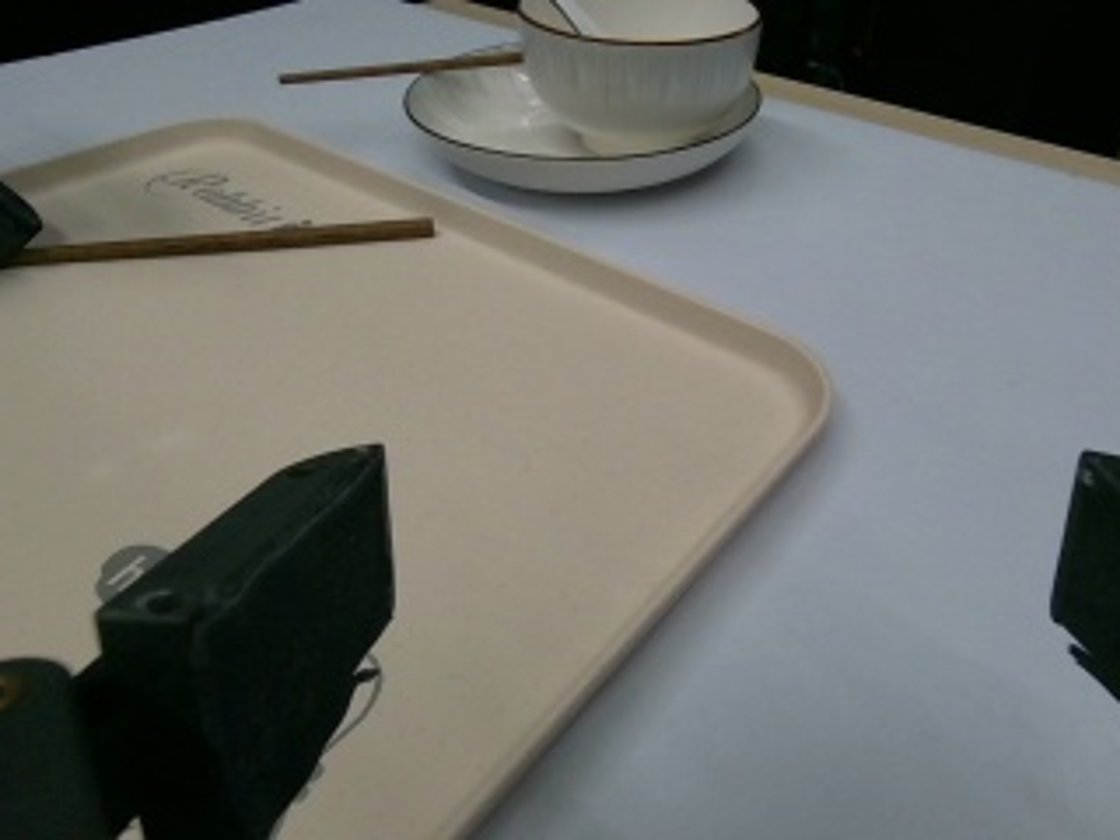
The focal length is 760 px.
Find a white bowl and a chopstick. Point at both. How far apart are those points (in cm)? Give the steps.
White bowl: at (645, 78), depth: about 33.0 cm
Chopstick: at (404, 229), depth: about 32.3 cm
Difference across the image: about 12.3 cm
Depth difference = 33.0 - 32.3 = 0.7 cm
Distance = sqrt(difference across the image^2 + depth difference^2) = sqrt(12.3^2 + 0.7^2) = 12.3 cm
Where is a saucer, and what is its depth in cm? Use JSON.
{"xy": [474, 110], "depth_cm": 40.2}
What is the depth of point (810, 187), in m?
0.369
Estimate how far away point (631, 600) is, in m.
0.195
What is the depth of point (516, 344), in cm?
27.1
